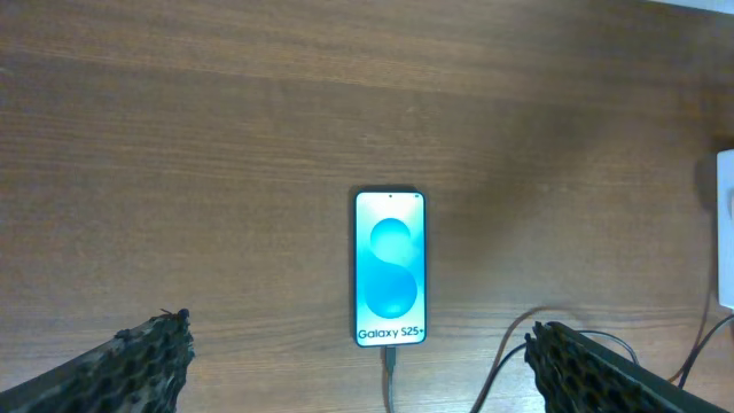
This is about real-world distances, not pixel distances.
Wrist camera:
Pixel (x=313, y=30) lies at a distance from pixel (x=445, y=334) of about 35.5 cm.
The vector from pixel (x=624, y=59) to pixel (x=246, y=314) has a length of 55.1 cm.
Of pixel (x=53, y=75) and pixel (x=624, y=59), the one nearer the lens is pixel (x=53, y=75).
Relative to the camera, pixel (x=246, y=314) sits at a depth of 36.2 cm.
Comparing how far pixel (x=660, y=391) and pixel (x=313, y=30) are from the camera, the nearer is pixel (x=660, y=391).
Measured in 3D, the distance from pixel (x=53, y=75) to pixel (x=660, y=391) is 46.1 cm.
